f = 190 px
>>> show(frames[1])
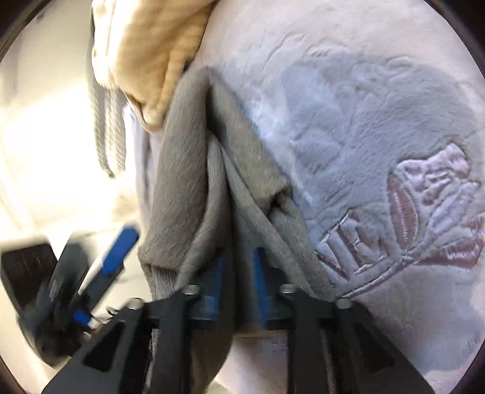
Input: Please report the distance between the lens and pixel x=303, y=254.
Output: 3.9 inches
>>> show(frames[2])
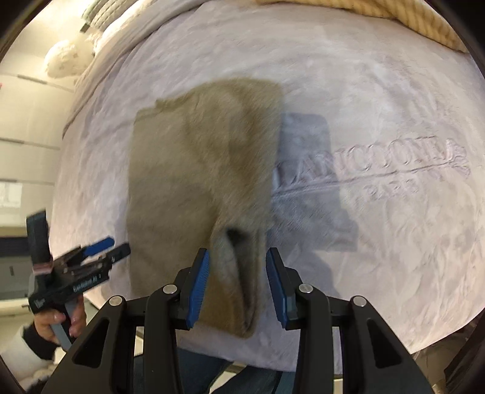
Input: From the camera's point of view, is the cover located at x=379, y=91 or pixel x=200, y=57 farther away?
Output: pixel x=200, y=57
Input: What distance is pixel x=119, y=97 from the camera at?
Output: 13.4 inches
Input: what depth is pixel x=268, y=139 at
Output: 5.6 inches
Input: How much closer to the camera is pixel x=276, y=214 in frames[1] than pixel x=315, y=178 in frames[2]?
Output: 1.6 inches
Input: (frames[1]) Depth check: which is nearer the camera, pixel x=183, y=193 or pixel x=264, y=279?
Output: pixel x=264, y=279
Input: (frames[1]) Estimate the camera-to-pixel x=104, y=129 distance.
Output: 47.3 inches
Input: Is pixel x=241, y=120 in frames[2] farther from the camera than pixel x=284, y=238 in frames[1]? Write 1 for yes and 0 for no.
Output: 1
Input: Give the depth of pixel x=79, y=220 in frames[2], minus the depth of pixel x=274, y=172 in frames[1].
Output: 10.8 inches
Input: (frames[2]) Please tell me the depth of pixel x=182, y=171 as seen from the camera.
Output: 7.1 inches
